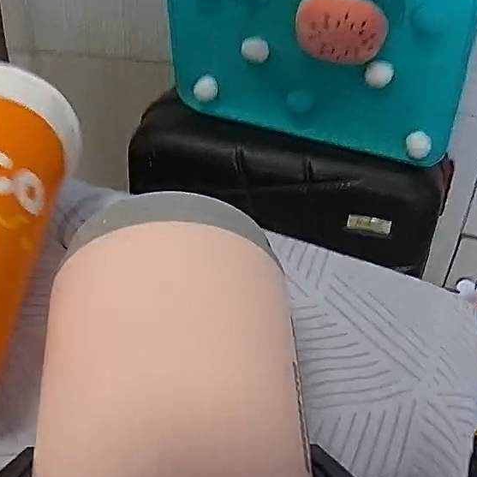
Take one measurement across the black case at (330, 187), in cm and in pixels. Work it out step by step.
True size ≈ 33.5 cm
Endpoints: (136, 130), (438, 219)
Size in pixels = √((438 - 136)² + (219 - 130)²) = 315 px
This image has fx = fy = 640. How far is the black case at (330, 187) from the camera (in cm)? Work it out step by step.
Distance = focal length × true size / size in pixels = 640 × 33.5 / 315 = 68.1 cm
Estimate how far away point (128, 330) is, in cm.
11.8
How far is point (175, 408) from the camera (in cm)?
10.9
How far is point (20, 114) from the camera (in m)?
0.231
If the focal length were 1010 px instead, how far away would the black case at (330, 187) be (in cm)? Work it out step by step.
Distance = focal length × true size / size in pixels = 1010 × 33.5 / 315 = 107.4 cm
